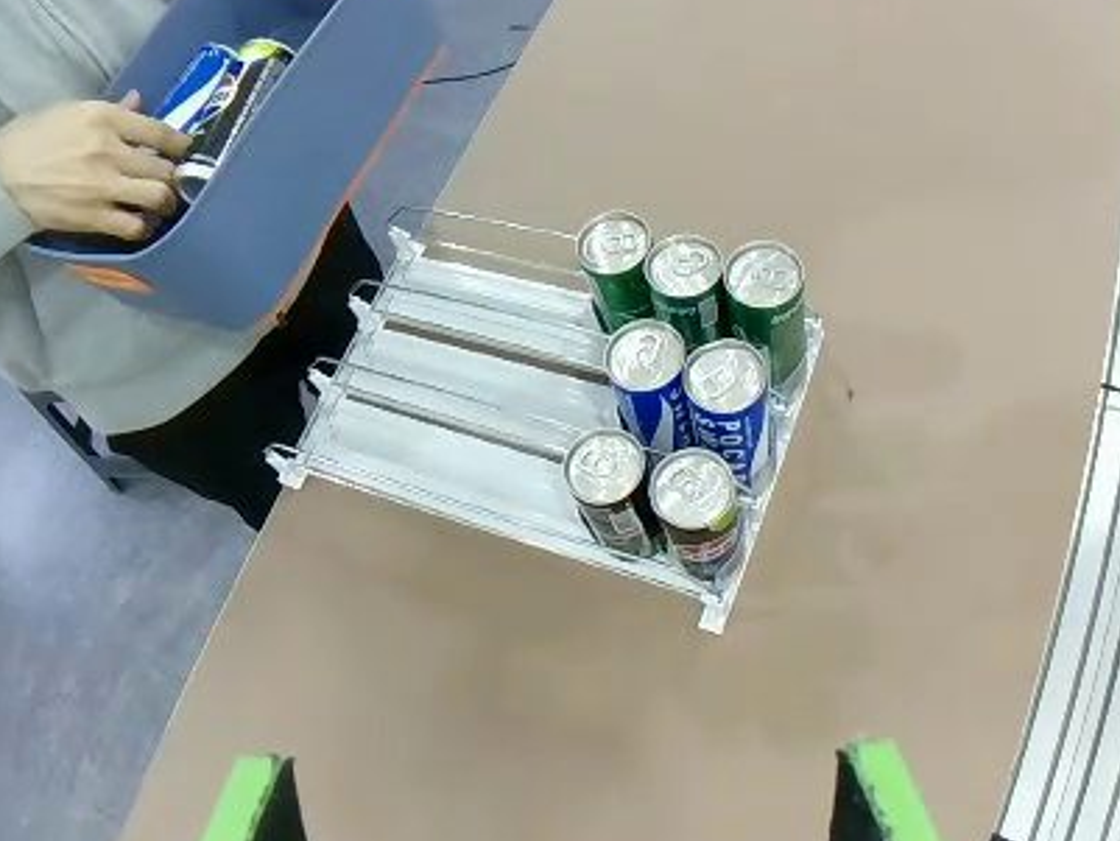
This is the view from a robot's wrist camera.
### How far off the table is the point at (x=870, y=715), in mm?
It's 0 mm up.

